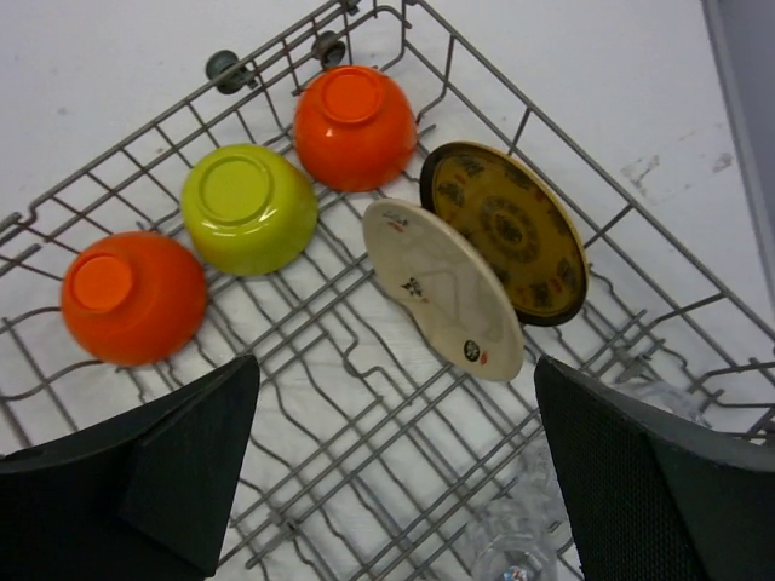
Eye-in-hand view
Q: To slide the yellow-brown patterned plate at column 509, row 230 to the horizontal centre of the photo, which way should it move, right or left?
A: left
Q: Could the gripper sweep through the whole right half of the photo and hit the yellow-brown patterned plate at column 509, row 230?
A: yes
